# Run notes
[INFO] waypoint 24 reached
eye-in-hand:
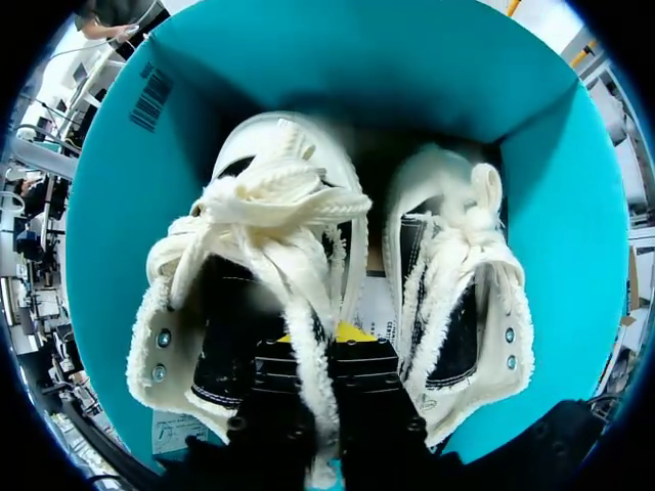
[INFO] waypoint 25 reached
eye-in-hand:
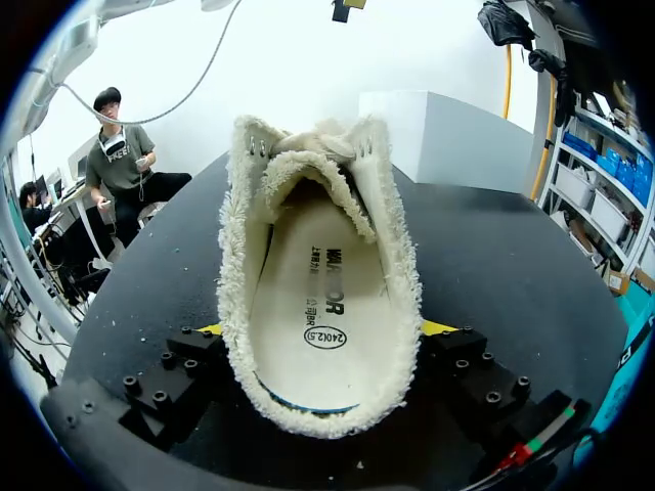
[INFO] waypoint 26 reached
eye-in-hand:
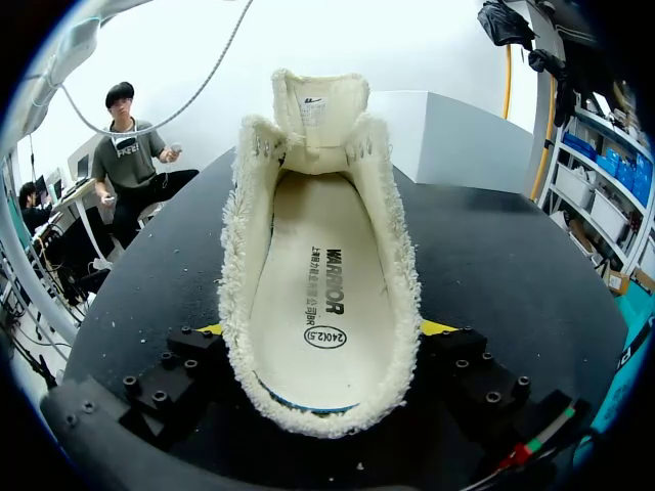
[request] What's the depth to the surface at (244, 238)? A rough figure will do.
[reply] 81 mm
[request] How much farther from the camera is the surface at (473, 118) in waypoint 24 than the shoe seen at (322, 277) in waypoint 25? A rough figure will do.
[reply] 21 mm
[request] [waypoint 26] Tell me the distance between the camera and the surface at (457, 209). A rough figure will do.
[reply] 239 mm
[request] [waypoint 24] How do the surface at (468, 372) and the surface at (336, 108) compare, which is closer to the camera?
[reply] The surface at (468, 372)
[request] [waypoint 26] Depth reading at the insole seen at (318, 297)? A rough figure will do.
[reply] 104 mm
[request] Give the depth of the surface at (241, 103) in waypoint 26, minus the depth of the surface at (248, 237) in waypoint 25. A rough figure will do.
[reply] 1070 mm
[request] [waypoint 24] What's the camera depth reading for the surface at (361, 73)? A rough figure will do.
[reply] 112 mm
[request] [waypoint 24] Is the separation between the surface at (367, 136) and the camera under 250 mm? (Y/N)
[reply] Y
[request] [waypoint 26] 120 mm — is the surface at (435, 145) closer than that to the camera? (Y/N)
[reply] N
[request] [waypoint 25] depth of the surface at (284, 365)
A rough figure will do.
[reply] 68 mm
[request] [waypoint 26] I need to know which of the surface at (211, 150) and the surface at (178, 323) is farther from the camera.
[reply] The surface at (211, 150)
